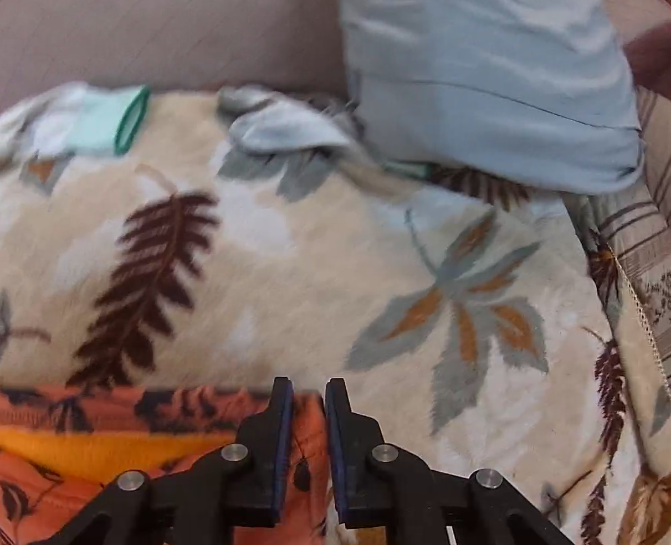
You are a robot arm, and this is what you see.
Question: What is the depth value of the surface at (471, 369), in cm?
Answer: about 20.6 cm

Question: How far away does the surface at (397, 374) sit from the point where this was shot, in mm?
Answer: about 194 mm

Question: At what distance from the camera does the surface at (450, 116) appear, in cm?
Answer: about 17.0 cm

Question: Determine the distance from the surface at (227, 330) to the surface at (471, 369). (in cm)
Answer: about 15.6 cm

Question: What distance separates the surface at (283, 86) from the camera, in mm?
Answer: about 271 mm

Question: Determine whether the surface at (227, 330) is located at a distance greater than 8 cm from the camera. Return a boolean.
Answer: true

